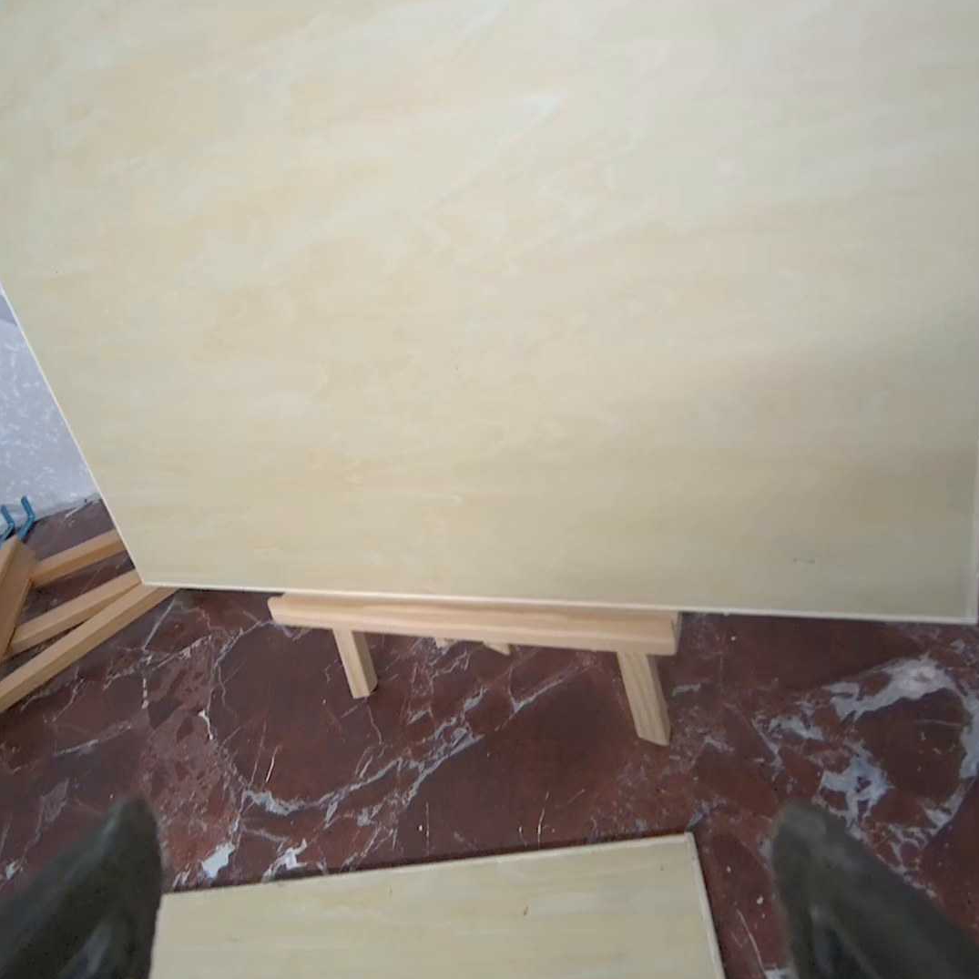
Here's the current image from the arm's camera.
Question: Hand frame: the top board near (494,244)'s up/down offset from the tool axis?
Answer: 5.7 cm up.

Question: Is the smaller easel near (640,635) left or right of the robot hand?
Answer: Right.

Question: For the next grasp on the top board near (494,244), shift left or shift right?
Answer: Right.

Question: what depth is the smaller easel near (640,635) at
Answer: 25.7 cm.

